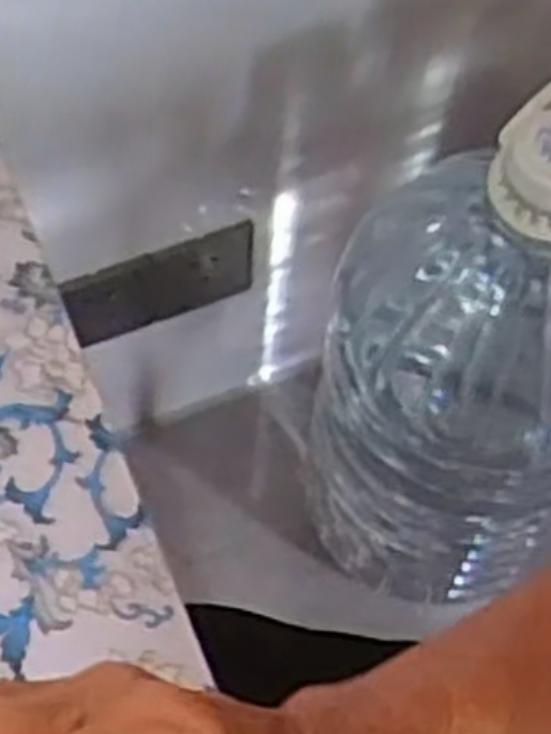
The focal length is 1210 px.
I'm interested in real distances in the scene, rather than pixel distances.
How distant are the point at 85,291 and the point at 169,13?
0.823 feet

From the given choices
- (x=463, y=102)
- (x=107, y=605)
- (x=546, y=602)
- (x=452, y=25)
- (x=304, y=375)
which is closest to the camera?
(x=546, y=602)

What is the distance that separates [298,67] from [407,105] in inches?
4.87

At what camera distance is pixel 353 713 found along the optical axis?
1.025 feet

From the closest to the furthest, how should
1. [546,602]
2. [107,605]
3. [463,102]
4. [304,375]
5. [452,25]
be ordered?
[546,602] → [107,605] → [452,25] → [463,102] → [304,375]

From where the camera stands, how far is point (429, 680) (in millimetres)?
324

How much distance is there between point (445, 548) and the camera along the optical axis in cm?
90.5

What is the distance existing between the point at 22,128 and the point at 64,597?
362 mm

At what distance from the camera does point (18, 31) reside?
0.672 meters

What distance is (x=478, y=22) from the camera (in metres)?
0.813

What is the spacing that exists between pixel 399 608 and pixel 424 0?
1.561 ft

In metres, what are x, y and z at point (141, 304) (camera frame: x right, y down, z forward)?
(-0.104, -0.047, 0.936)

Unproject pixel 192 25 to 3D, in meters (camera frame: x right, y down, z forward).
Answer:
(-0.049, -0.197, 0.720)

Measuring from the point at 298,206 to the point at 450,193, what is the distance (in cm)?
18.2

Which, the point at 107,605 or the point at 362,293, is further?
the point at 362,293

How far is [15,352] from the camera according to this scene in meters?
0.523

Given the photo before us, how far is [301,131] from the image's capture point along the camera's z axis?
2.797ft

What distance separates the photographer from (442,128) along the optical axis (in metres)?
0.925

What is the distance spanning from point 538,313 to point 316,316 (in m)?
0.304

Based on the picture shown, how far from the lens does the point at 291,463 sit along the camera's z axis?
1.140m

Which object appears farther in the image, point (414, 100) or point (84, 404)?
point (414, 100)

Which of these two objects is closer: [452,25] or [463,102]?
[452,25]

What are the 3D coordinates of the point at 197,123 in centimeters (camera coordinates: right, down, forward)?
(-5.1, -15.5, 79.1)
